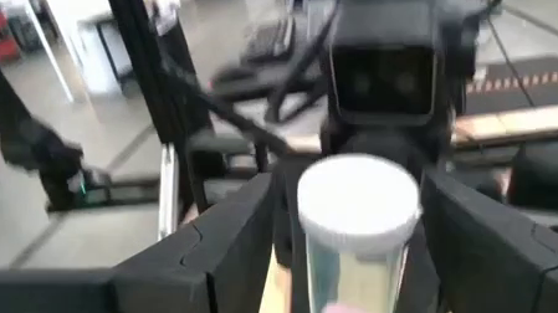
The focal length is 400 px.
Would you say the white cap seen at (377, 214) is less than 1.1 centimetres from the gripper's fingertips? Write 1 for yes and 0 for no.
0
